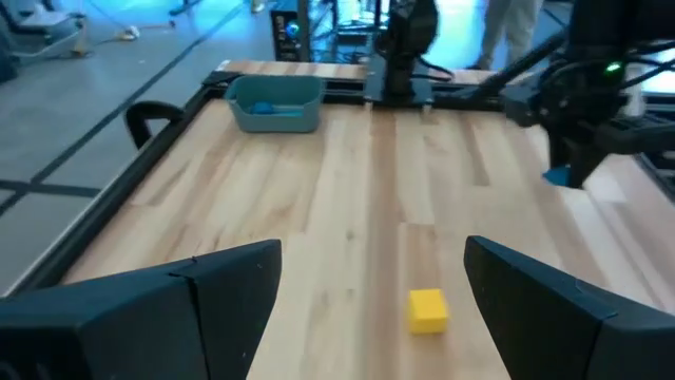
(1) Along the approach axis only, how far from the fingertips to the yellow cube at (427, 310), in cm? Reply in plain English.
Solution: It's 15.6 cm.
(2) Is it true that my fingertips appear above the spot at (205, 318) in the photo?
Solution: Yes.
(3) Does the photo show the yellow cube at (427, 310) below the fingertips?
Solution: Yes.
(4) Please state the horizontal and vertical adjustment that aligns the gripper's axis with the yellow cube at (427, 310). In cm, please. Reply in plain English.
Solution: It's 6.7 cm to the right and 14.8 cm down in the gripper's frame.
